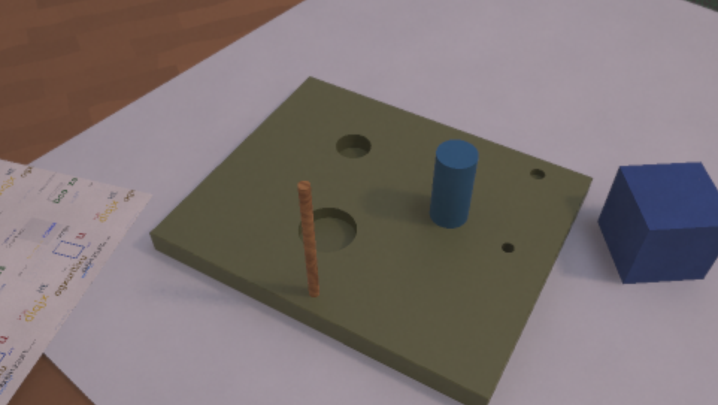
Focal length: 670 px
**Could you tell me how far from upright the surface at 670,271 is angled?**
0 degrees

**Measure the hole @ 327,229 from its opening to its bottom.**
0.8 cm

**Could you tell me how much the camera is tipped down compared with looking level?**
47 degrees

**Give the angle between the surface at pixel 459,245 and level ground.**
0 degrees

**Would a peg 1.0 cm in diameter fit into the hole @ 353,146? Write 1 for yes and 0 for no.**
1

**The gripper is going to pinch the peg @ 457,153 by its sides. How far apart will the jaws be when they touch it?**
1.9 cm

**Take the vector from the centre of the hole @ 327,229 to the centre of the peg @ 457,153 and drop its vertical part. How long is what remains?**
6.0 cm

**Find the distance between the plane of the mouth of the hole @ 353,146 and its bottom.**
1.0 cm

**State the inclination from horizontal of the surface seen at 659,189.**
0 degrees

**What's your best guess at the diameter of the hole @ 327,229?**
2.8 cm

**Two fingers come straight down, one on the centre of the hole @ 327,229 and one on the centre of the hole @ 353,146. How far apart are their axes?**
6.0 cm

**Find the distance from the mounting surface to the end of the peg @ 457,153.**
4.0 cm

